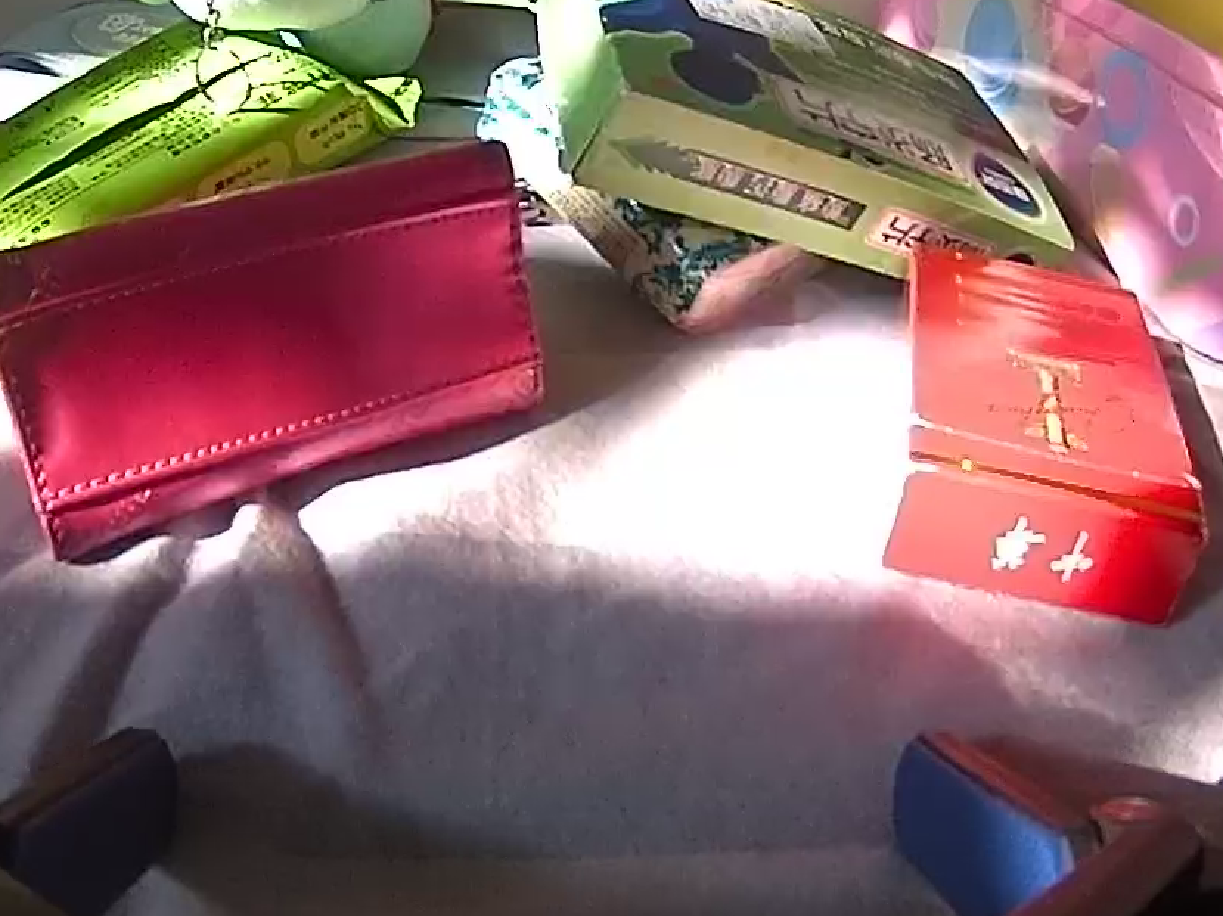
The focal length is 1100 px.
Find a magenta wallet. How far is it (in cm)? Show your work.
Location: (208, 350)
Endpoints: (234, 194), (305, 468)
Size in pixels = sqrt((305 - 234)^2 + (468 - 194)^2) = 283 px
Actual size ≈ 4.9 cm
Depth = focal length * actual size / size in pixels = 1100 * 4.9 / 283 = 19.0 cm
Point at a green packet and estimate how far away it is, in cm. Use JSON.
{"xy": [201, 111], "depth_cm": 25.0}
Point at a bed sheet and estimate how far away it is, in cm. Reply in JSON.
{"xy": [545, 717], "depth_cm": 15.9}
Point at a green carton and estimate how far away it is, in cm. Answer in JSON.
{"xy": [708, 98], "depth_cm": 20.8}
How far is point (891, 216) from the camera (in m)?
0.228
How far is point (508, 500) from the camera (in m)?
0.196
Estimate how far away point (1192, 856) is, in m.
0.082
